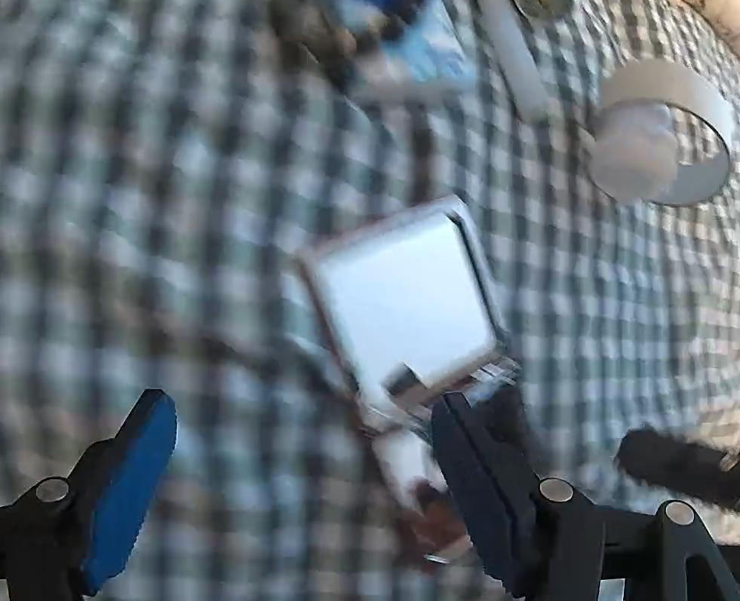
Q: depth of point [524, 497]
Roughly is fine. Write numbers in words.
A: three inches
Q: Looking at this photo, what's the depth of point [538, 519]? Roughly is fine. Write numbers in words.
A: three inches
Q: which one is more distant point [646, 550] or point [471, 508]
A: point [471, 508]
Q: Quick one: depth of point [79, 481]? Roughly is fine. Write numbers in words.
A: three inches
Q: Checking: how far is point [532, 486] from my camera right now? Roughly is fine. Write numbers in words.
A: three inches
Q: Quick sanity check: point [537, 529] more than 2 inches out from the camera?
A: yes
